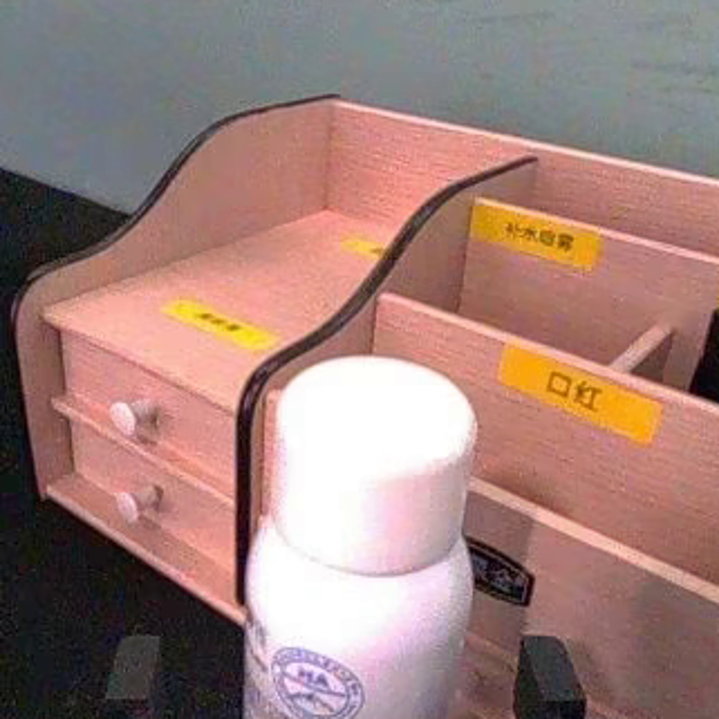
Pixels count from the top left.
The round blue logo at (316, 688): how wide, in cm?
It measures about 1.8 cm.

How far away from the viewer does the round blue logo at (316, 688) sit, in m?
I'd estimate 0.160 m.

